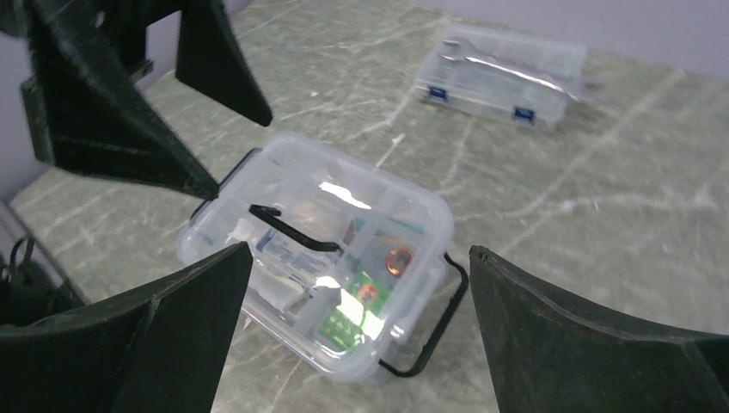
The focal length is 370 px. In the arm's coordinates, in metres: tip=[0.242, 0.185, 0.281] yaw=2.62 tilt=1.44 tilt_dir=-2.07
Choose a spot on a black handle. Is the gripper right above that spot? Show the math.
Black handle: pixel (266, 214)
Spot straight below the gripper: (404, 338)
Offset right in the picture ≈ -0.104 m
Offset up in the picture ≈ 0.093 m
Picture right, in the arm's axes = (cos(yaw), sin(yaw)) = (cos(2.62), sin(2.62)) = (-0.867, 0.498)
Picture up, in the arm's axes = (-sin(yaw), cos(yaw)) = (-0.498, -0.867)
Move = offset right · picture right + offset up · picture up = -0.104 · (-0.867, 0.498) + 0.093 · (-0.498, -0.867) = (0.044, -0.132) m
New position = tip + move = (0.242, 0.185) + (0.044, -0.132) = (0.286, 0.053) m
Length of the move = √(0.044² + (-0.132)²) = 0.139 m
Lined up (within 0.02 m)? 0.139 ≥ 0.02, so no
